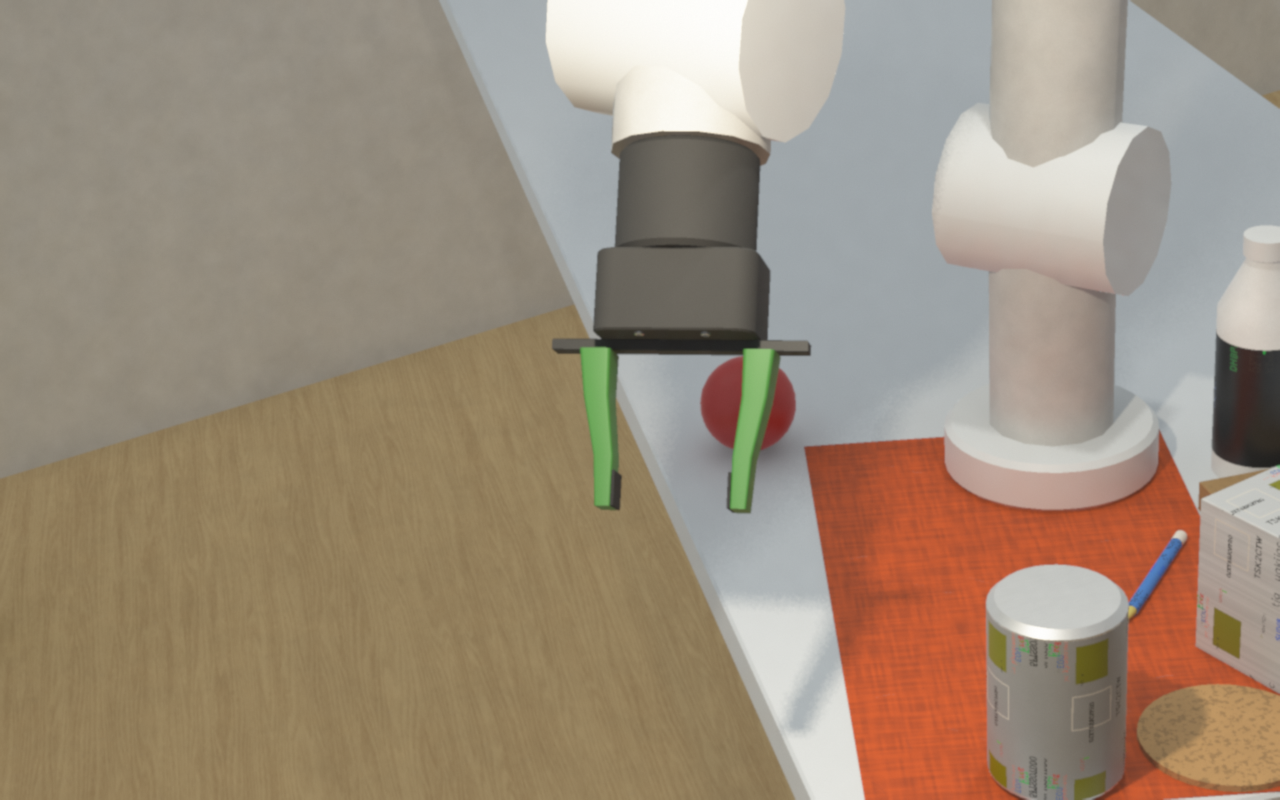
What's the range from the camera to the point at (1066,588) (feet)? Roughly is fine.
~4 feet
What's the range from the camera to the point at (1002,659) (feet)? Roughly is fine.
~4 feet
What's the range from the camera to the pen seen at (1156,572) (feet)? Roughly is fine.
~5 feet
What's the range from the camera to the point at (930,362) (feet)? Roughly is fine.
~6 feet
What's the range from the camera to the can seen at (1056,683) (feet)? Roughly is fine.
~4 feet
